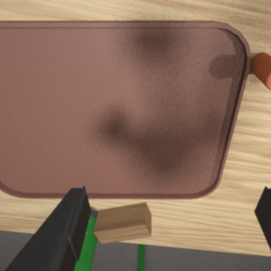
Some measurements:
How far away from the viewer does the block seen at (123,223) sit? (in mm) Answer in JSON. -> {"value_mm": 336}
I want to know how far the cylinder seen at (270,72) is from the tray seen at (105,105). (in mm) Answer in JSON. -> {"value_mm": 165}
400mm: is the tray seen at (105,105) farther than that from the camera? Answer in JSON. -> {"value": false}
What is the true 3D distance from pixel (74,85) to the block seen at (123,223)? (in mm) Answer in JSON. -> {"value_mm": 212}
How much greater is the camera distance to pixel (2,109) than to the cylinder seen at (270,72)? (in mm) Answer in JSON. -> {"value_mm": 86}
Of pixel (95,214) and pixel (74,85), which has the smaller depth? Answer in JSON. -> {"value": "pixel (74,85)"}
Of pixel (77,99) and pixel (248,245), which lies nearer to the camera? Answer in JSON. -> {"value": "pixel (77,99)"}
